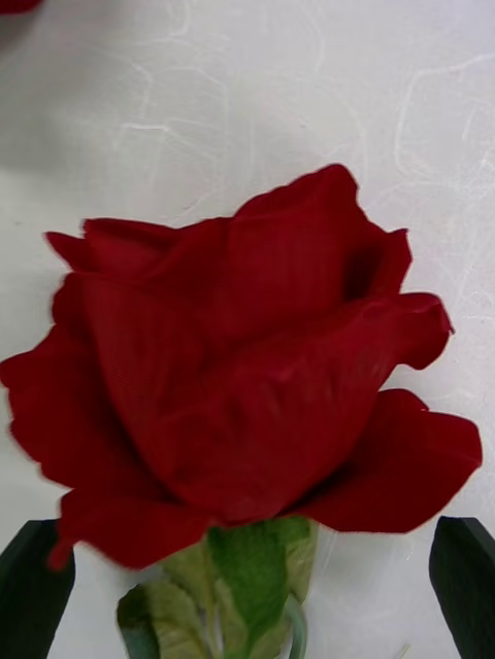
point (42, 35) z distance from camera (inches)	4
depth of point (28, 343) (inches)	5
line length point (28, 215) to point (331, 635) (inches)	6
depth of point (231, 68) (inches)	4
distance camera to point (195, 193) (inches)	4
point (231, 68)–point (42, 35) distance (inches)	2
